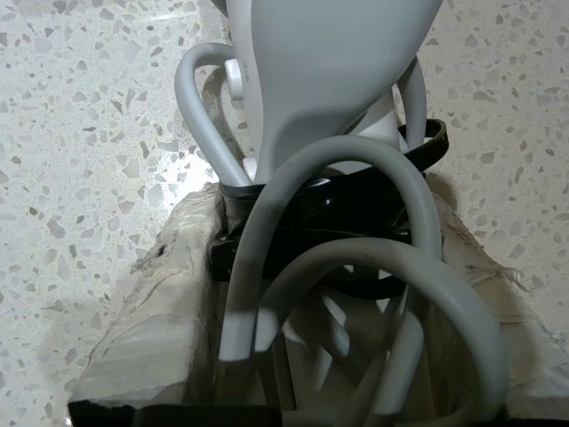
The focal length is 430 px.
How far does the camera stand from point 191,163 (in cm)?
13.0

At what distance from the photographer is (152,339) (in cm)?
7.9

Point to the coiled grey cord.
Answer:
[385, 263]

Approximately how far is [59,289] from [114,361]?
6.3cm

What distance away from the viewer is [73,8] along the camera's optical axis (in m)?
0.127

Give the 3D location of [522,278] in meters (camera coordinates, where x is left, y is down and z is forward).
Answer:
(-0.074, 0.020, 0.134)

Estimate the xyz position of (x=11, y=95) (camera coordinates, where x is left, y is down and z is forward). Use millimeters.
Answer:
(80, -35, 126)

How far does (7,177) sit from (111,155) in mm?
31

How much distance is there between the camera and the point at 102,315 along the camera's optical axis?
12.7 cm

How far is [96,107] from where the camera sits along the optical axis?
128 mm

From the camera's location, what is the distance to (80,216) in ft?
0.417

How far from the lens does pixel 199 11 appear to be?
130mm

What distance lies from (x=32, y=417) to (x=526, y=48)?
187 millimetres

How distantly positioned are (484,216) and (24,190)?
0.139 m

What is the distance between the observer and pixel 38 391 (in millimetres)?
125
